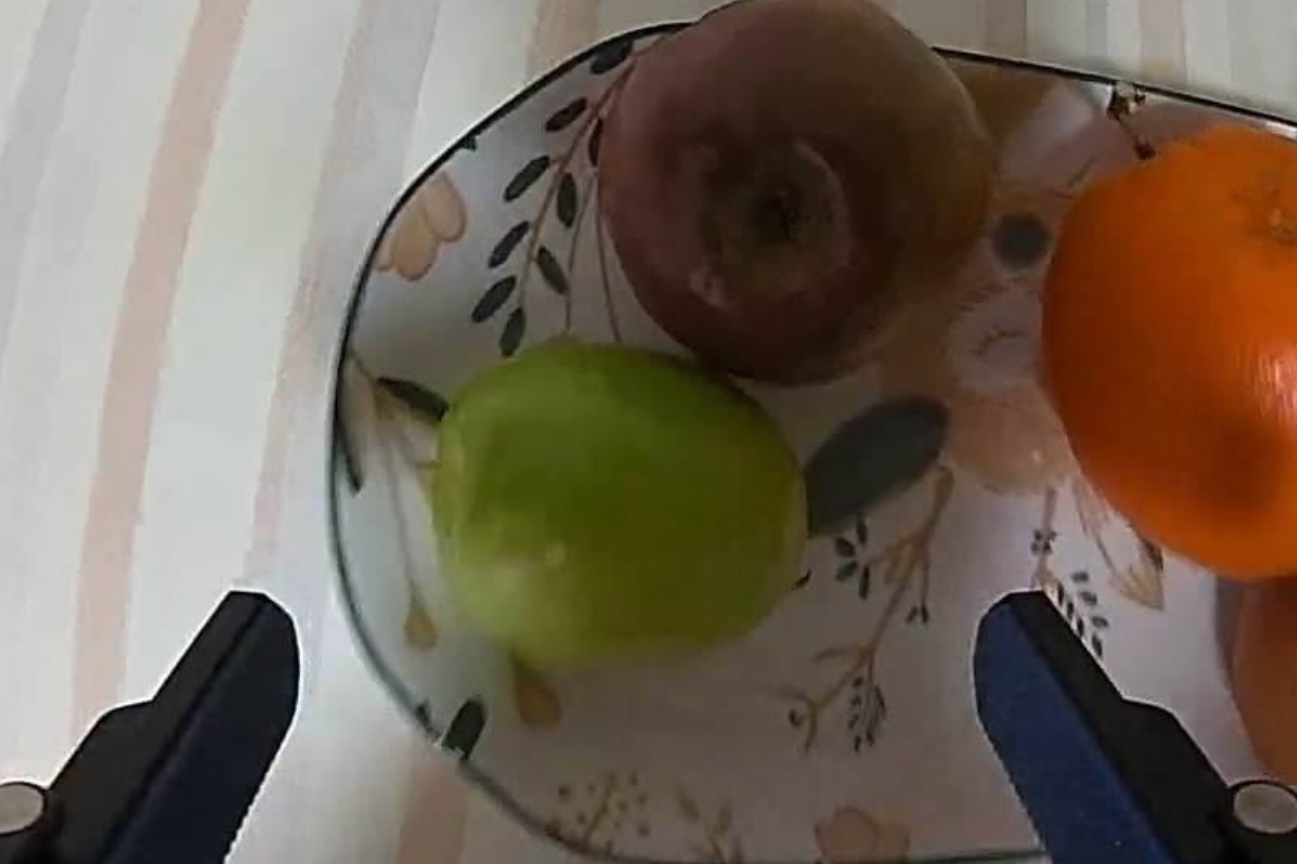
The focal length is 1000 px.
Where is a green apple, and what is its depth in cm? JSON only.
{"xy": [619, 504], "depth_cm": 14.1}
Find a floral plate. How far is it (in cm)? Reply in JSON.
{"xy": [828, 740], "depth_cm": 18.3}
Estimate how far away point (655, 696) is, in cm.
18.3
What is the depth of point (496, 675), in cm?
17.4
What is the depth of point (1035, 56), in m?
0.216
